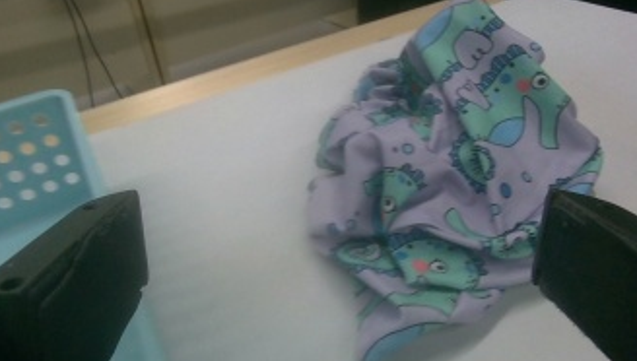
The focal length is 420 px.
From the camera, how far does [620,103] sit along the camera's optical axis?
0.385 m

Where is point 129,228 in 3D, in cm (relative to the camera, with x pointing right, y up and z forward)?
(-3.9, -1.0, 8.3)

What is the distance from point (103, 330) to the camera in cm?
7.3

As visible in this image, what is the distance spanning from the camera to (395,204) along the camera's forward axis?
222mm

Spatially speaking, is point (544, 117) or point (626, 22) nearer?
point (544, 117)

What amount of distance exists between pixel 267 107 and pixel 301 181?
0.113 m

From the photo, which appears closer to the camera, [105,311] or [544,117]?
[105,311]

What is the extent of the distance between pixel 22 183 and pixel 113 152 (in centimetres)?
8.7

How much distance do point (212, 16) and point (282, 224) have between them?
1417 mm

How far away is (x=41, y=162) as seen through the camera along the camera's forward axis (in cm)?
26.7

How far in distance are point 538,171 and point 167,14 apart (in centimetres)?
143.7

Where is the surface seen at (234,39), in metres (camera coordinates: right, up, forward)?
(-0.325, 0.538, 1.594)

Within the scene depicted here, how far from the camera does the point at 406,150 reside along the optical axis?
8.81 inches

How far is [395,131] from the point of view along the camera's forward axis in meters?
0.231

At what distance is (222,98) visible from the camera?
0.412 m

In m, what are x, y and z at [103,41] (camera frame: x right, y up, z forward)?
(-0.682, 0.441, 1.296)

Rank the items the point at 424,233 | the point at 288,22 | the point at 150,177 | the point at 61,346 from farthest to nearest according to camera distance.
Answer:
1. the point at 288,22
2. the point at 150,177
3. the point at 424,233
4. the point at 61,346

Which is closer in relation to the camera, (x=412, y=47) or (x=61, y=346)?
(x=61, y=346)

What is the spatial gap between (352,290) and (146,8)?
1401mm

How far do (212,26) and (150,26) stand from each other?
0.745 ft

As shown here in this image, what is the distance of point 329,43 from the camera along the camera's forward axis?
0.568 m

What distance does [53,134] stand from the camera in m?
0.264

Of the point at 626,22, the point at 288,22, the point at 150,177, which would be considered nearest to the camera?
the point at 150,177
